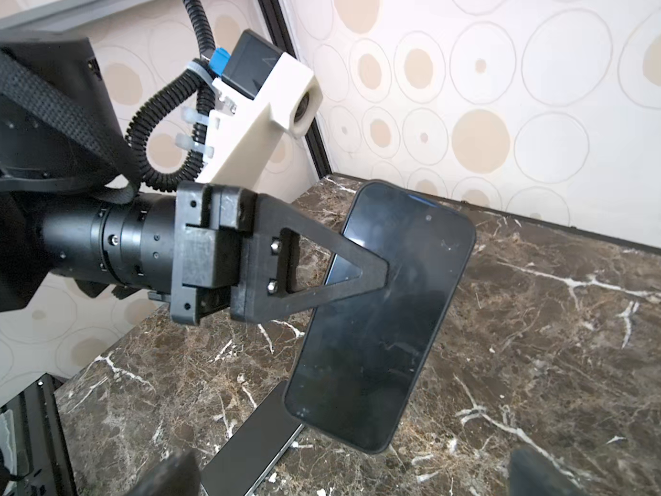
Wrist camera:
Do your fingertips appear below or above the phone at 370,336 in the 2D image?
below

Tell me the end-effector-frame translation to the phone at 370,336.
right 13mm; down 27mm; forward 97mm

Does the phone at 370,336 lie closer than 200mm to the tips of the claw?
yes

